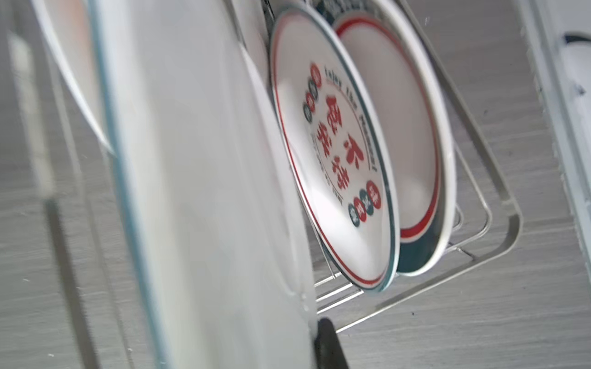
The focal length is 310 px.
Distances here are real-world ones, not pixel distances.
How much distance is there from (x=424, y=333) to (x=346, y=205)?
174 mm

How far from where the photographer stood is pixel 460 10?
328 millimetres

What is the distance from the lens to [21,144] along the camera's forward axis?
38.9 cm

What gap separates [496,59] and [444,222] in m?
0.256

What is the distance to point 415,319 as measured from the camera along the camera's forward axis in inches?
11.90

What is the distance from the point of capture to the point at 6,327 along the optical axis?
366 millimetres

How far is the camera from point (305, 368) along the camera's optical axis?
75 mm

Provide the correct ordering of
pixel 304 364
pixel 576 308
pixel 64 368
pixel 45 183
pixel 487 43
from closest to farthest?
pixel 304 364 → pixel 576 308 → pixel 487 43 → pixel 64 368 → pixel 45 183

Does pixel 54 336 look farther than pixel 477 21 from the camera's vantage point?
Yes

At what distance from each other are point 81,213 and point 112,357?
5.94 inches

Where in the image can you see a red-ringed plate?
(402, 127)

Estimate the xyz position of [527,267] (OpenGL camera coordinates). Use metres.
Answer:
(0.219, -0.073, -0.293)

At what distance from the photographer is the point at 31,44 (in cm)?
40.5

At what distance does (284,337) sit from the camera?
81mm

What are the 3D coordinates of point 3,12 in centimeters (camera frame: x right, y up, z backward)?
(-40.3, 22.4, -41.8)

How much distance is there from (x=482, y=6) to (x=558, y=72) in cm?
12.3

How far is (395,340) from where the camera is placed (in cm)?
30.3

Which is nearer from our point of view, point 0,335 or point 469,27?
point 469,27

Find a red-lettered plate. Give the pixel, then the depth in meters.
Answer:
(335,151), 0.199 meters
